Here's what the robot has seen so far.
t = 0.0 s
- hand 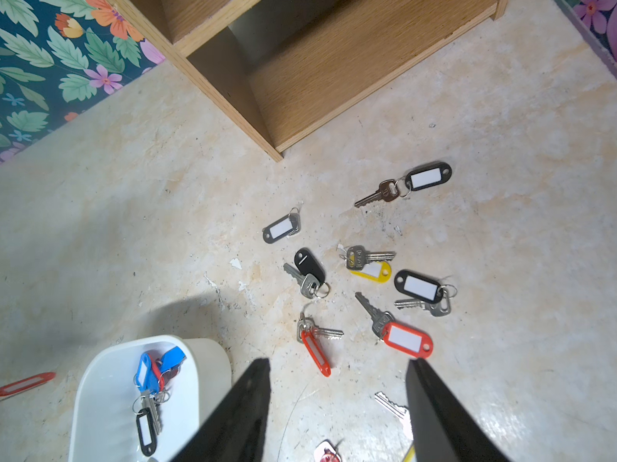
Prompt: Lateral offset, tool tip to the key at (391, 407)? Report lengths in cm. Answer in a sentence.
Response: The side offset from the fingertips to the key at (391, 407) works out to 5.7 centimetres right.

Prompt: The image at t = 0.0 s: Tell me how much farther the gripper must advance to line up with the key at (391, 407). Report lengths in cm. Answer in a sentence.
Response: The gripper's remaining advance to be level with the key at (391, 407) is 8.7 centimetres.

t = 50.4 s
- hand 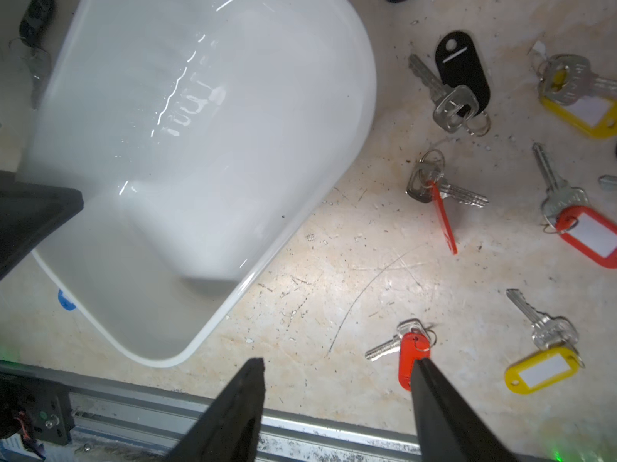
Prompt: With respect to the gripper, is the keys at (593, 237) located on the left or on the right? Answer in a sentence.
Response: To bring the tool in line with the keys at (593, 237), nudge it right.

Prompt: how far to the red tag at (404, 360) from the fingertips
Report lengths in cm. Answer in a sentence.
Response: Measured from the fingertips, the red tag at (404, 360) is 13.0 centimetres away.

